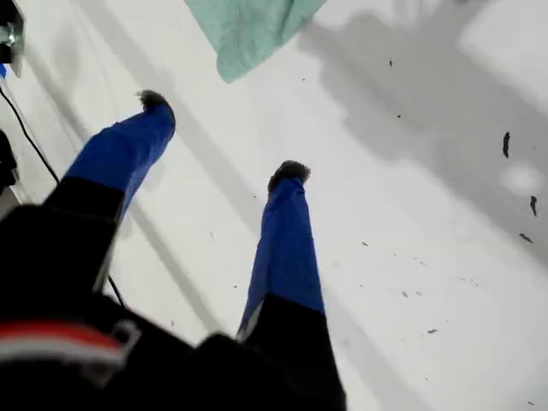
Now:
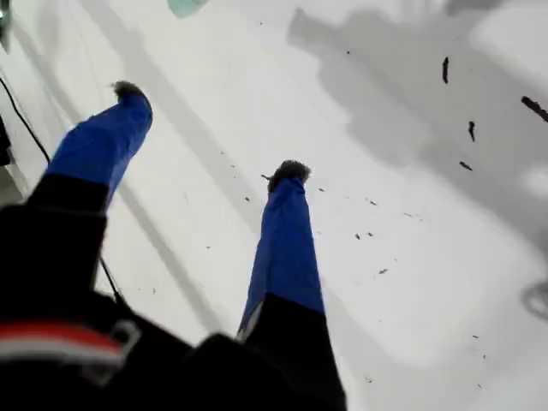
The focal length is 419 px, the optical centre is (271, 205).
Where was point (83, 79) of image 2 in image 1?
[103, 112]
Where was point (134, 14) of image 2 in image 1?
[164, 55]
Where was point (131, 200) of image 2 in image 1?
[151, 234]
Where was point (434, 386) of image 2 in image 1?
out of view
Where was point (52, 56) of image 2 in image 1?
[69, 86]
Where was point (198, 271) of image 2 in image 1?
[222, 308]
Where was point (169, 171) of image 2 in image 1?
[195, 210]
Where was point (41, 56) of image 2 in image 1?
[56, 85]
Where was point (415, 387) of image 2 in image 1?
out of view
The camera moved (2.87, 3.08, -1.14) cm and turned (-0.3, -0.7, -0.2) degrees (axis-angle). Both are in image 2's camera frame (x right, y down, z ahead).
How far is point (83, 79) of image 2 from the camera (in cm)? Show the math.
Match in image 1: (103, 112)
Lens distortion: small
With the camera's turn undone = (103, 112) rotated by (0.3, 0.7, 0.2) degrees = (109, 110)
Disparity in y = 110 - 79 = 31 px
Pixels from centre = 110 - 205 = -95 px
Depth = (focal length * move down - pixels from centre * move ahead) / disparity = (419 * 3.08 - (-95) * (-1.14)) / 31 = (1290.52 - 108.3) / 31 = 1182.22 / 31 = 38.1 cm
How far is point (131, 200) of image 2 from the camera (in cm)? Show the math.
Match in image 1: (151, 234)
Lens distortion: small
With the camera's turn undone = (151, 234) rotated by (0.3, 0.7, 0.2) degrees = (156, 231)
Disparity in y = 231 - 200 = 31 px
Pixels from centre = 231 - 205 = 26 px
Depth = (focal length * move down - pixels from centre * move ahead) / disparity = (419 * 3.08 - 26 * (-1.14)) / 31 = (1290.52 - (-29.64)) / 31 = 1320.16 / 31 = 42.6 cm
